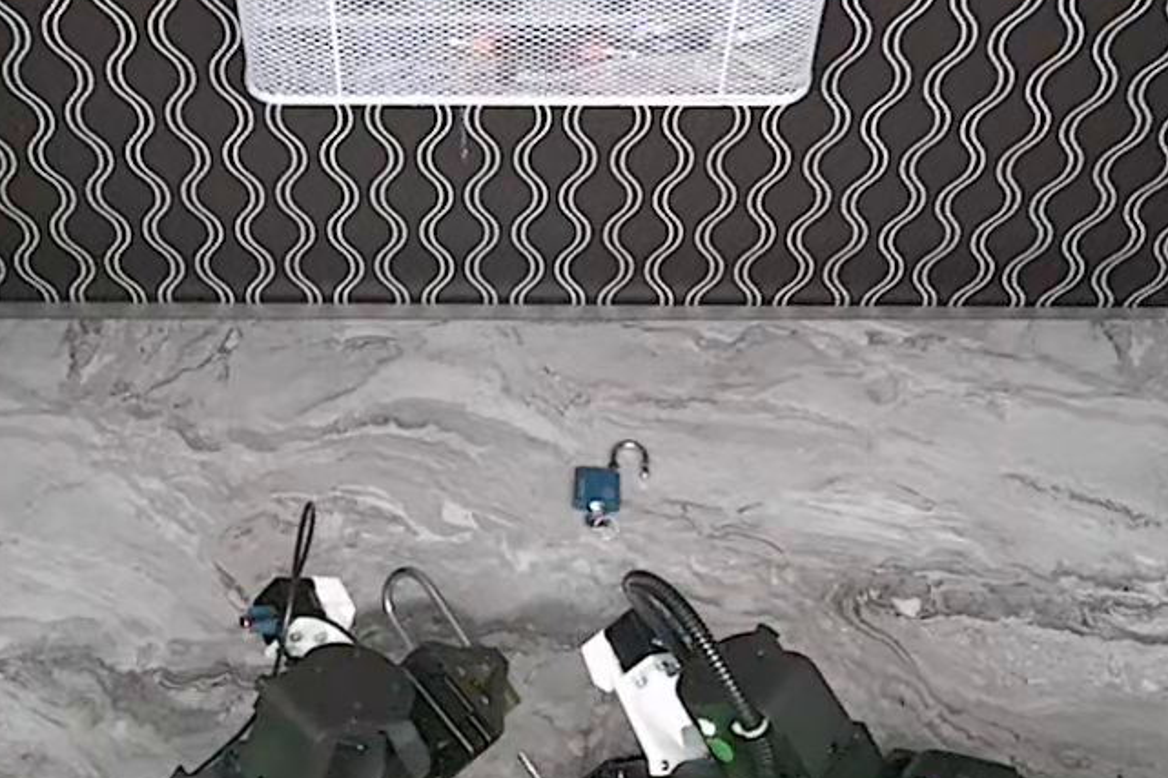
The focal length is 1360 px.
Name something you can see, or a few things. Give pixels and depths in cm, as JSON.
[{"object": "small blue padlock", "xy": [596, 492], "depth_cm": 109.0}, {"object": "large brass padlock", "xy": [385, 616], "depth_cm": 105.7}]
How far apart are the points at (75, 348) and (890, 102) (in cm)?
72.7
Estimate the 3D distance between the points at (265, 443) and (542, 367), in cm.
25.0
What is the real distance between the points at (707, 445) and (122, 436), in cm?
49.3
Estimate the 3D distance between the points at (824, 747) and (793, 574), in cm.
42.3
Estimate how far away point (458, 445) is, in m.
1.139
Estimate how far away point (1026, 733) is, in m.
0.973
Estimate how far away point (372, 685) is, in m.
0.641
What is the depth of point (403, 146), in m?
1.147
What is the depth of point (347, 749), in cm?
62.3
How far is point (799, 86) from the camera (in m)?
0.940
